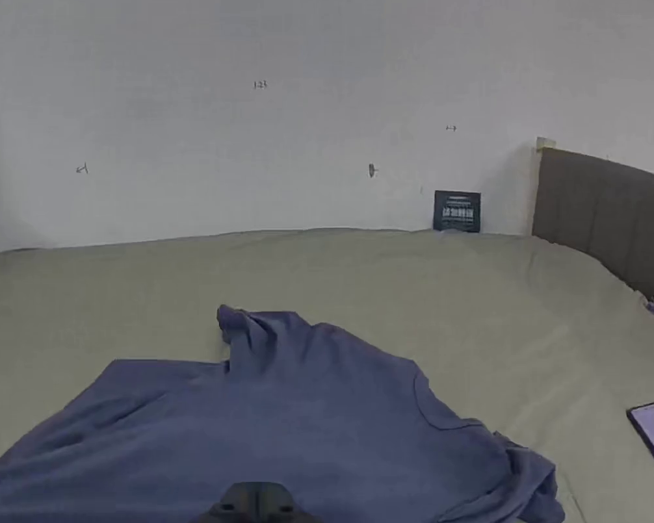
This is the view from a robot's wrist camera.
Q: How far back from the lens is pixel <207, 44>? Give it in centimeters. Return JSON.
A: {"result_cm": 100.5}
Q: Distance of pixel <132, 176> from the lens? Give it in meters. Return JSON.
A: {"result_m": 1.105}
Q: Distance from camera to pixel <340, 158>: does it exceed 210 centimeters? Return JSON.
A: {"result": false}
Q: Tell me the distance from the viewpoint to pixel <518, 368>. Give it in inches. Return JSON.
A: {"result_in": 18.9}
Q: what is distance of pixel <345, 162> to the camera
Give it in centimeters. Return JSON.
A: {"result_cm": 117.1}
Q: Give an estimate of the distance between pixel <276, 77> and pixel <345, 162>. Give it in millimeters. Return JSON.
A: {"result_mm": 341}
